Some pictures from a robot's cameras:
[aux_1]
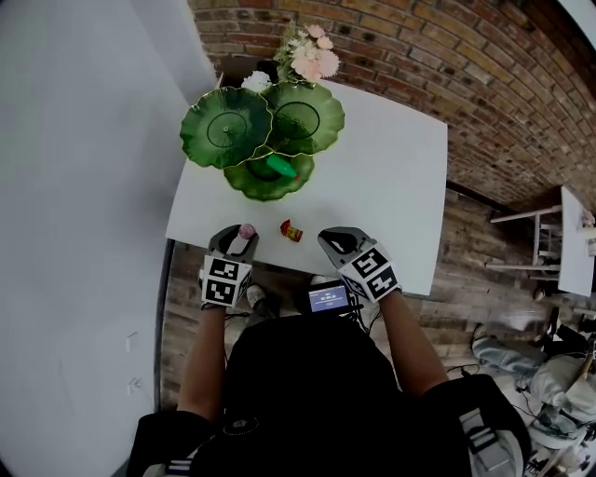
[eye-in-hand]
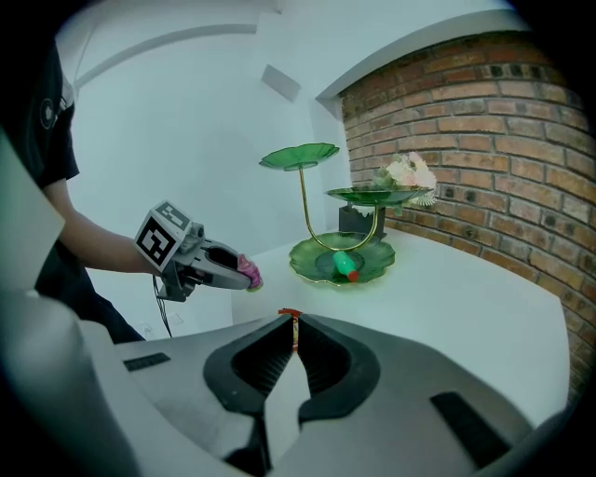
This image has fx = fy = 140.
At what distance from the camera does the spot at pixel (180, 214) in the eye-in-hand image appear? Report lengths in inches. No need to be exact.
7
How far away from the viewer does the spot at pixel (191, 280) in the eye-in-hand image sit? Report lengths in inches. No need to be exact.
8
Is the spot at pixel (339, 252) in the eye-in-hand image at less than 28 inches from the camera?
Yes.
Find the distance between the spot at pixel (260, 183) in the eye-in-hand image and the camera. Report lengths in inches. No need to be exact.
27
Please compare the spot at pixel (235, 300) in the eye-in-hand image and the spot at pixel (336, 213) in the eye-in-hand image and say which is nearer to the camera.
spot at pixel (235, 300) in the eye-in-hand image
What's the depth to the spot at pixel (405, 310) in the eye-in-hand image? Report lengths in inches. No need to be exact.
8
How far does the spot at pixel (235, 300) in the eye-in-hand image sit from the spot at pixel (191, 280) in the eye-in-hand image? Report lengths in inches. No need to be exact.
5
